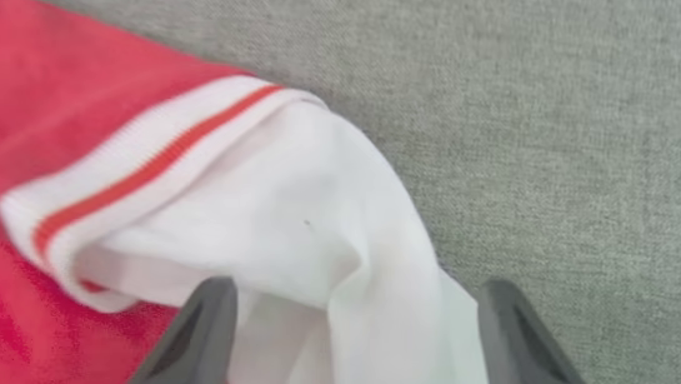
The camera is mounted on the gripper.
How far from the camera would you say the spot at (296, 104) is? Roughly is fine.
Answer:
126 mm.
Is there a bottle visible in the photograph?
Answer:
No, there is not.
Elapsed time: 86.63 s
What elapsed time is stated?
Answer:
The stated elapsed time is 86.63 s.
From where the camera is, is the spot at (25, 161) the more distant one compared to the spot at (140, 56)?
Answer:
No.
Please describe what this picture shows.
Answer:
A red and white garment with a striped ribbed band lies on a grey woven surface, with two dark gripper fingers visible at the bottom edge.
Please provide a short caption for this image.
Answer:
Gripper above a red and white garment
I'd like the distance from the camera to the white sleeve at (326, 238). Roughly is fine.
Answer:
114 mm.
